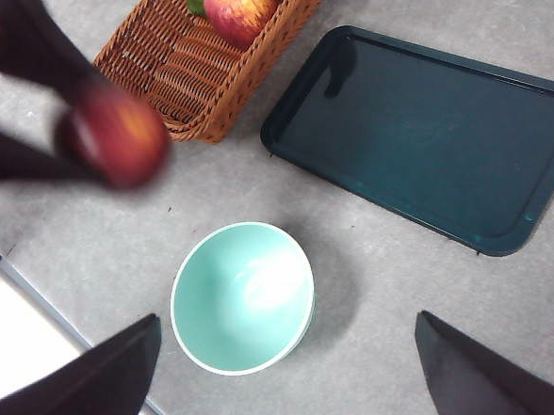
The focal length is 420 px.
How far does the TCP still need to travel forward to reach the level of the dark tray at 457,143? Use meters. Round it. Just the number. 0.27
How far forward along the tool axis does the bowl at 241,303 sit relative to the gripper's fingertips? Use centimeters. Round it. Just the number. 23
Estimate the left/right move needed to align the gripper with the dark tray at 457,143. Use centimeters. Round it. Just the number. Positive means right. 15
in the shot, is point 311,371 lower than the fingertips yes
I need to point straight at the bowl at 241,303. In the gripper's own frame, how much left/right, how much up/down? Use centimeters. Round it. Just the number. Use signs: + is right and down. -4, 13
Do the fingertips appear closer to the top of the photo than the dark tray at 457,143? no
